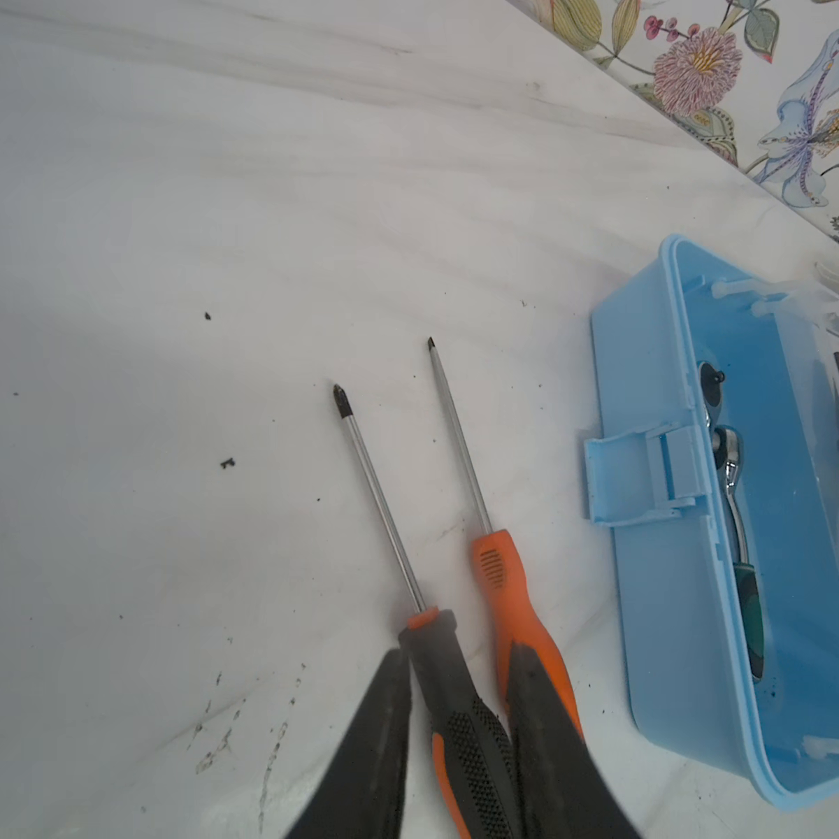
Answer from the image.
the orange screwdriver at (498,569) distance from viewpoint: 21.5 cm
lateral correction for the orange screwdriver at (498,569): Right
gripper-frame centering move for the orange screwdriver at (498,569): Right: 1.9 cm / down: 7.0 cm
